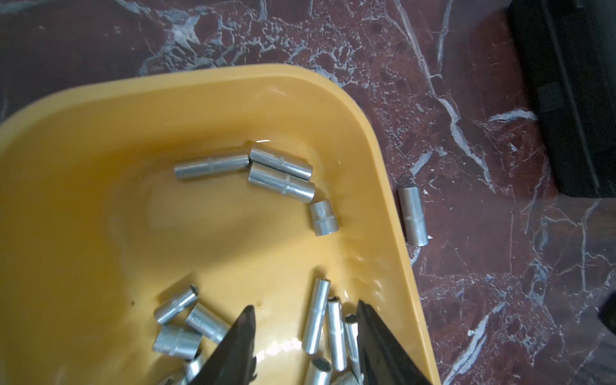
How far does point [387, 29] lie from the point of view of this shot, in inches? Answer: 8.1 inches
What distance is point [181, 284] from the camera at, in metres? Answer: 0.140 metres
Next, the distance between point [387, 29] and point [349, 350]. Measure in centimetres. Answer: 26.4 centimetres
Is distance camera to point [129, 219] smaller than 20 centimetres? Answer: Yes
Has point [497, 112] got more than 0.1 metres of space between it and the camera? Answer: Yes
